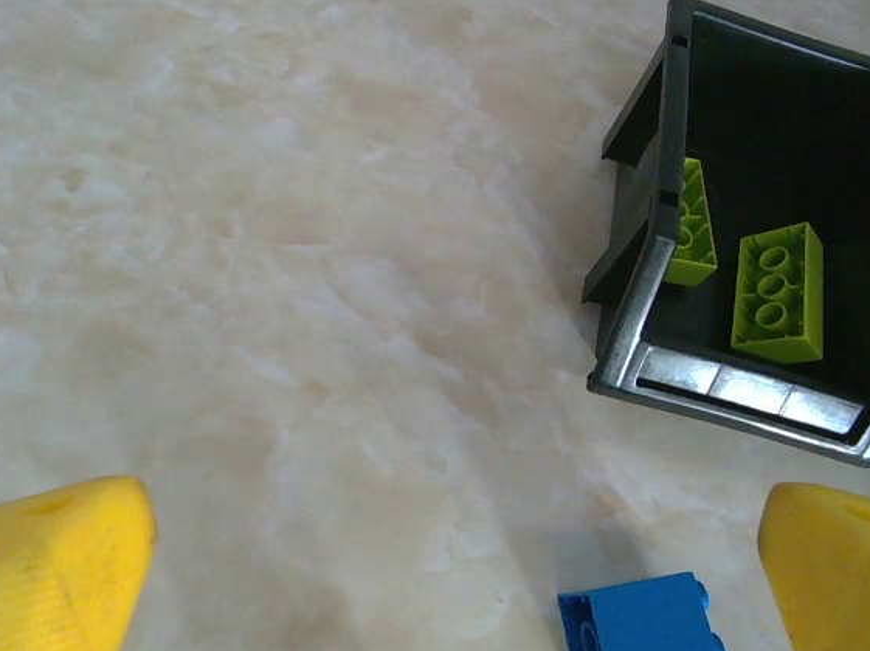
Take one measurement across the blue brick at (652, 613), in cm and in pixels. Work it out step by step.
Actual span ≈ 4.9 cm
Edges: (560, 613), (706, 613)
Span in pixels = 706 − 560 = 146 px
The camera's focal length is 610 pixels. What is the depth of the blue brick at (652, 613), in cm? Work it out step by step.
Distance from the camera = focal length × actual span ÷ span in pixels = 610 × 4.9 ÷ 146 = 20.5 cm
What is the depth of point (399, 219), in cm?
28.8
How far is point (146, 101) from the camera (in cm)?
29.6
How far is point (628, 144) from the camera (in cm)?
30.7
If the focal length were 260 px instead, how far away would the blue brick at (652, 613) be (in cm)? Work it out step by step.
Distance from the camera = focal length × actual span ÷ span in pixels = 260 × 4.9 ÷ 146 = 8.7 cm
